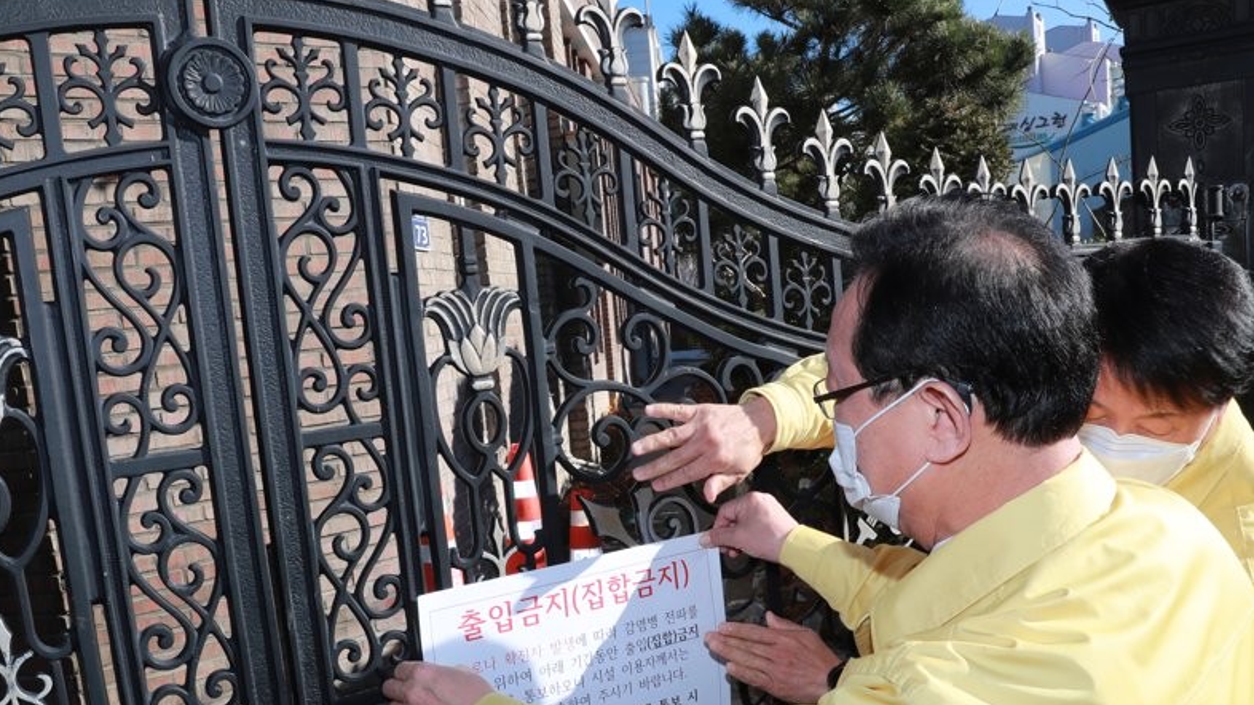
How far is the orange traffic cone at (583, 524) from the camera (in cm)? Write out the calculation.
Endpoints: (573, 488), (586, 557)
Actual size: about 30.8 cm
Size in the image = sqrt((586 - 573)^2 + (557 - 488)^2) = 70 px
Focal length: about 1100 px
Depth = focal length * actual size / size in the image = 1100 * 30.8 / 70 = 484.0 cm
